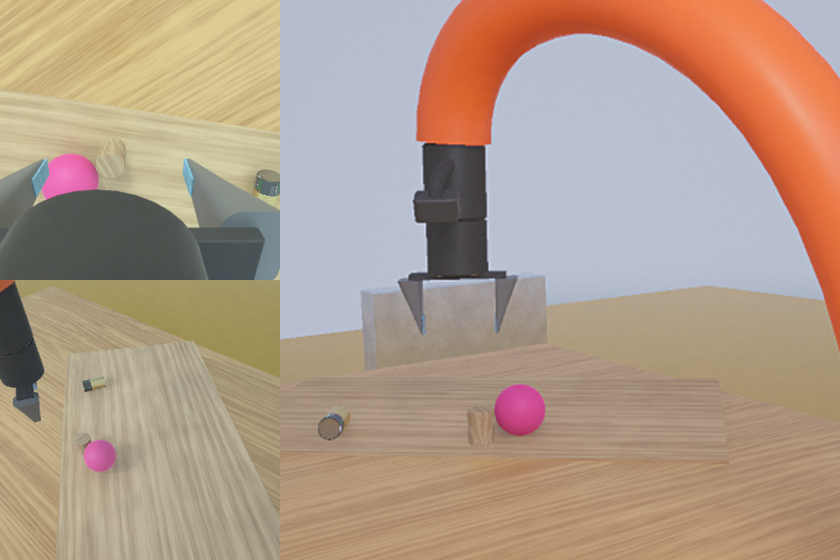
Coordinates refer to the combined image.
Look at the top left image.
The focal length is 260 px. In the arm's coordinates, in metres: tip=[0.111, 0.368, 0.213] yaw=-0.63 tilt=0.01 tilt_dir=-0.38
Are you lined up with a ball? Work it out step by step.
Ball: pixel (70, 175)
Going straight down, the gripper lands at: (123, 98)
Offset right in the image ≈ -0.048 m
Offset up in the image ≈ -0.058 m
Image right, in the arm's axes = (cos(yaw), sin(yaw)) = (cos(-0.63), sin(-0.63)) = (0.808, -0.589)
Image up, in the arm's axes = (-sin(yaw), cos(yaw)) = (0.589, 0.808)
Move = offset right × image right + offset up × image up = -0.048 × (0.808, -0.589) + (-0.058) × (0.589, 0.808) = (-0.073, -0.019) m
New position = tip + move = (0.111, 0.368) + (-0.073, -0.019) = (0.038, 0.349) m
Distance to move = √((-0.073)² + (-0.019)²) = 0.075 m
Lined up (within 0.02 m)? 0.075 ≥ 0.02, so no
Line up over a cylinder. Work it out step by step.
Cylinder: pixel (111, 158)
Going straight down, the gripper lands at: (123, 98)
Offset right in the image ≈ -0.012 m
Offset up in the image ≈ -0.047 m
Image right, in the arm's axes = (cos(yaw), sin(yaw)) = (cos(-0.63), sin(-0.63)) = (0.808, -0.589)
Image up, in the arm's axes = (-sin(yaw), cos(yaw)) = (0.589, 0.808)
Move = offset right × image right + offset up × image up = -0.012 × (0.808, -0.589) + (-0.047) × (0.589, 0.808) = (-0.037, -0.031) m
New position = tip + move = (0.111, 0.368) + (-0.037, -0.031) = (0.074, 0.337) m
Distance to move = √((-0.037)² + (-0.031)²) = 0.048 m
Lined up already (within 0.02 m)? 0.048 ≥ 0.02, so no
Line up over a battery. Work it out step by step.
Battery: pixel (268, 186)
Going straight down, the gripper lands at: (123, 98)
Offset right in the image ≈ 0.150 m
Offset up in the image ≈ -0.089 m
Image right, in the arm's axes = (cos(yaw), sin(yaw)) = (cos(-0.63), sin(-0.63)) = (0.808, -0.589)
Image up, in the arm's axes = (-sin(yaw), cos(yaw)) = (0.589, 0.808)
Move = offset right × image right + offset up × image up = 0.150 × (0.808, -0.589) + (-0.089) × (0.589, 0.808) = (0.069, -0.160) m
New position = tip + move = (0.111, 0.368) + (0.069, -0.160) = (0.180, 0.208) m
Distance to move = √(0.069² + (-0.160)²) = 0.174 m
Lined up already (within 0.02 m)? 0.174 ≥ 0.02, so no
